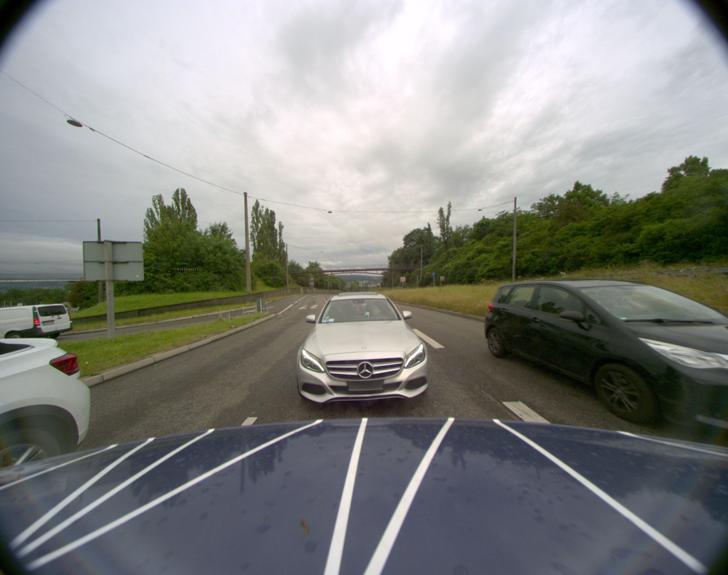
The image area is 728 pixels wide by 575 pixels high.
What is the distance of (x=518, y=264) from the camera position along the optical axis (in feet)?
109

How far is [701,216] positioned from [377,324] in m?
28.4

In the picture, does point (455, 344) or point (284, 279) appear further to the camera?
point (284, 279)

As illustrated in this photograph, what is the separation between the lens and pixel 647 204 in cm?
2474

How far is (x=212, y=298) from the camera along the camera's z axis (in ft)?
74.4

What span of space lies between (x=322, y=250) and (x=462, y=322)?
51.9 meters

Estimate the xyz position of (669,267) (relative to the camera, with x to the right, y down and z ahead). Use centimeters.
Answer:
(2261, -172, 1899)

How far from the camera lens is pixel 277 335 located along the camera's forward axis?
379 inches

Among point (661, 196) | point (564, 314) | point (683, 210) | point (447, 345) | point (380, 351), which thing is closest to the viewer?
point (380, 351)

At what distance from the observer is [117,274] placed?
9.73 m

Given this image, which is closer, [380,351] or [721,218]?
[380,351]

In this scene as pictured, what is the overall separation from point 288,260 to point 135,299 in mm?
52687

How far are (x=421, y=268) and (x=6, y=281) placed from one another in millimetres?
86295

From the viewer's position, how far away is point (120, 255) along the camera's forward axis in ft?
31.7

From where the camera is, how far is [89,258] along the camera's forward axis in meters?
9.58

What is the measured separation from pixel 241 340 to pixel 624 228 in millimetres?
33977

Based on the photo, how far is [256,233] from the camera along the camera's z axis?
69.1 m

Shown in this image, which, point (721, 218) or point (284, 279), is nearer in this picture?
point (721, 218)

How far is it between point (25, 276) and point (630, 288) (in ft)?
294

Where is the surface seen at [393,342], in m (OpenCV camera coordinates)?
(0.40, 0.73, 3.64)

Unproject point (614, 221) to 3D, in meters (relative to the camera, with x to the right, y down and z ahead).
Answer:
(24.73, -6.81, 25.43)

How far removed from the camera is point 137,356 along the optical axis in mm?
6280

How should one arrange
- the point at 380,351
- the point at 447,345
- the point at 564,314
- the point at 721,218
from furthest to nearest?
the point at 721,218
the point at 447,345
the point at 564,314
the point at 380,351
